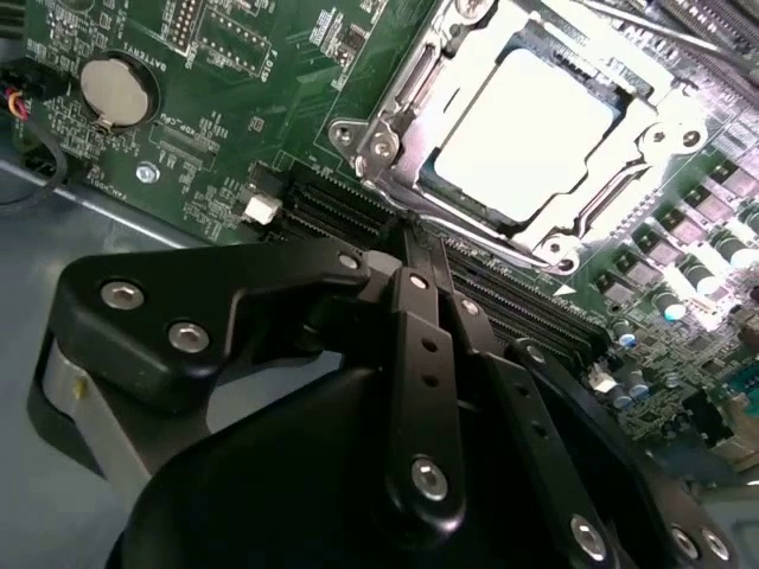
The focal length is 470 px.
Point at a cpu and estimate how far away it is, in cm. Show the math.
Location: (522, 135)
Edges: (483, 203), (571, 78)
Span in the image = sqrt((571 - 483)^2 + (203 - 78)^2) = 153 px
Physical span: about 4.4 cm
Depth = focal length * physical span / span in the image = 470 * 4.4 / 153 = 13.5 cm
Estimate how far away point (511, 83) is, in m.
0.134
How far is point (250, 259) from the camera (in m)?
0.099
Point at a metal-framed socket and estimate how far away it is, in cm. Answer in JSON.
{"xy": [397, 119], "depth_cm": 14.4}
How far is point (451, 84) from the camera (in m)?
0.136
